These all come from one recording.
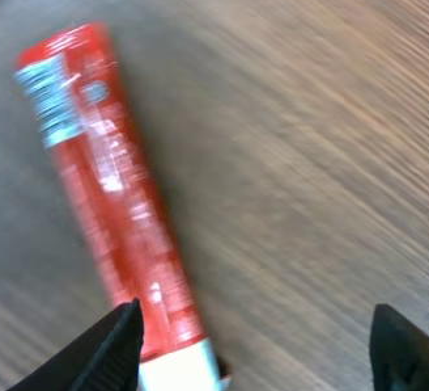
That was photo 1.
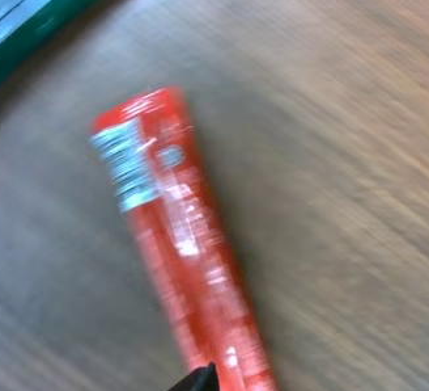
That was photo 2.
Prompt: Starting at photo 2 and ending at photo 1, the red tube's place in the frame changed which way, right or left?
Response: left

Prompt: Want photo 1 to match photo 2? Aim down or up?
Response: up

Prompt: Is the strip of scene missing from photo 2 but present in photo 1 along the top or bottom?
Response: bottom

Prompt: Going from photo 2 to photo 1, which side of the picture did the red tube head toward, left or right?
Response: left

